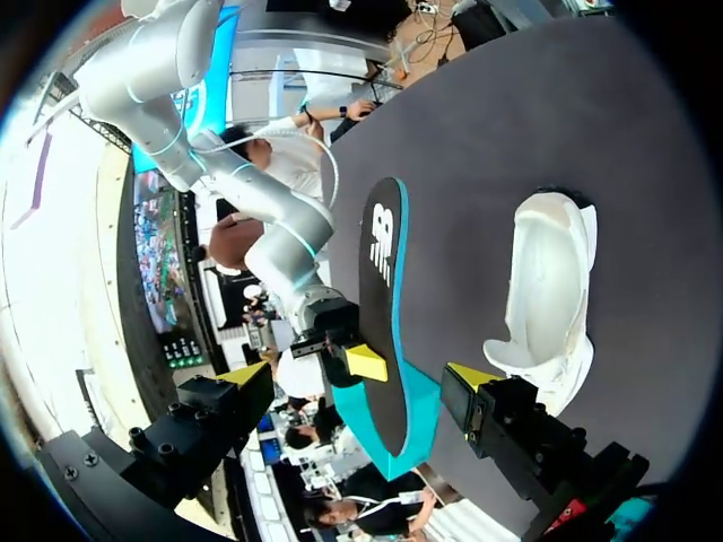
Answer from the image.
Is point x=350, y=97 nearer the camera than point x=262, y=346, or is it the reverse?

Point x=350, y=97.

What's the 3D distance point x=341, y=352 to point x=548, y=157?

Approximately 0.34m.

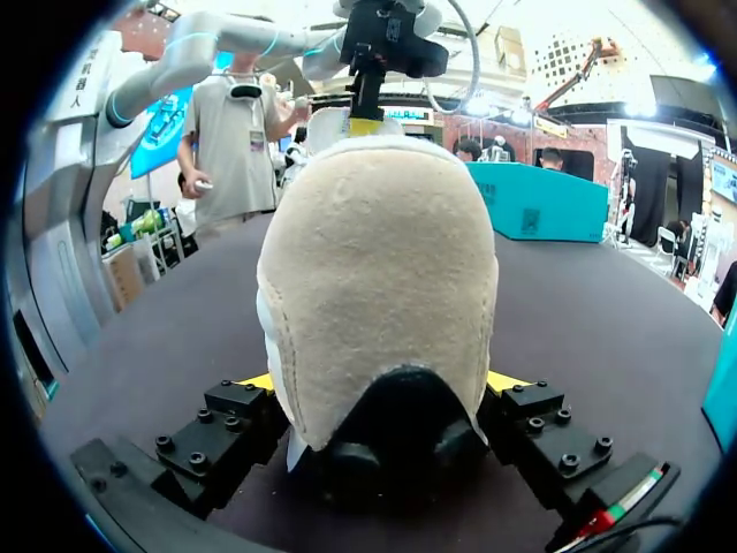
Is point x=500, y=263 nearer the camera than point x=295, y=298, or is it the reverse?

Point x=295, y=298.

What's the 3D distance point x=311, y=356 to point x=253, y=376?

Approximately 0.11m.

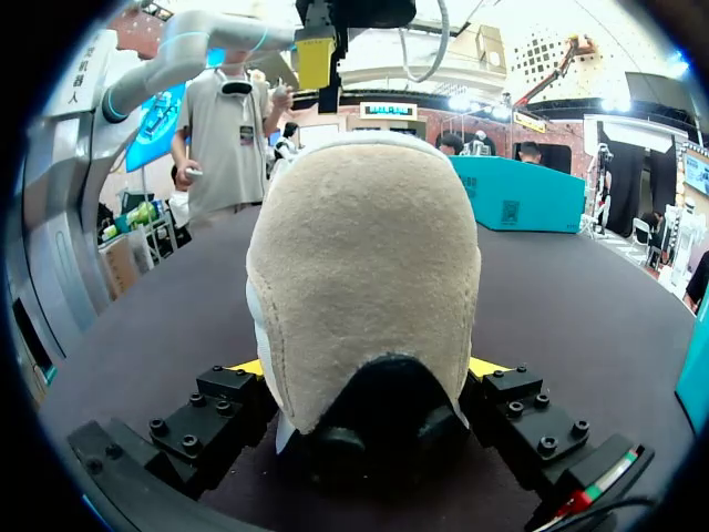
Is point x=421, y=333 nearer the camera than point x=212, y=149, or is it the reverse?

Point x=421, y=333.

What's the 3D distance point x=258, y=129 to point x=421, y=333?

Approximately 1.10m.

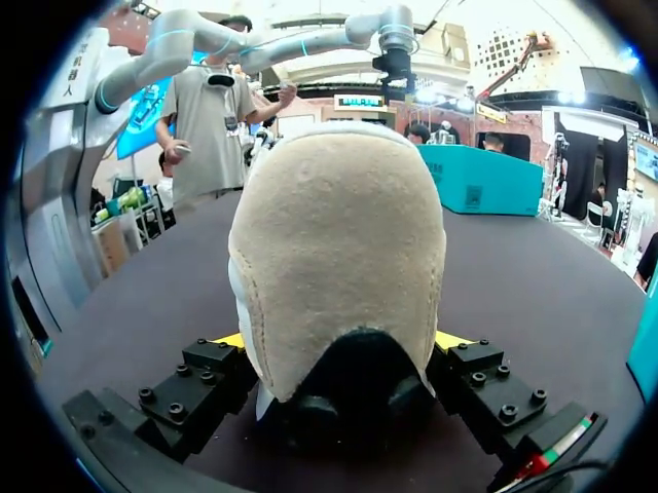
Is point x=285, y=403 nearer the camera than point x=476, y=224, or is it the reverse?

Point x=285, y=403.

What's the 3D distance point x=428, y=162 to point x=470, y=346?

Approximately 0.52m.

